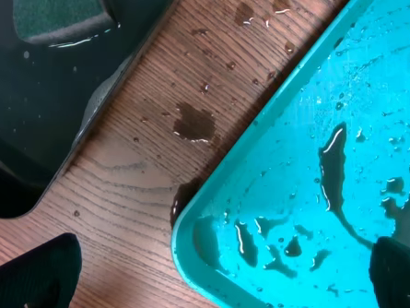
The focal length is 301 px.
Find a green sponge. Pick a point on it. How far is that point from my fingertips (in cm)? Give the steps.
Where the fingertips would meet: pixel (222, 250), depth ≈ 9.5 cm
Green sponge: pixel (54, 11), depth ≈ 16.6 cm
Ahead = object depth - fingertip depth = 16.6 - 9.5 = 7.1 cm
Right of the fingertips ≈ -9.5 cm
Down from the fingertips ≈ -10.8 cm
Straight-line distance = √(ahead² + right² + down²) = √(7.1² + (-9.5)² + (-10.8)²) = 16.0 cm
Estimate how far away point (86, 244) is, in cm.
23.1
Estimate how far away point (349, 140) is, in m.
0.208
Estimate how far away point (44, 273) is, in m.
0.077
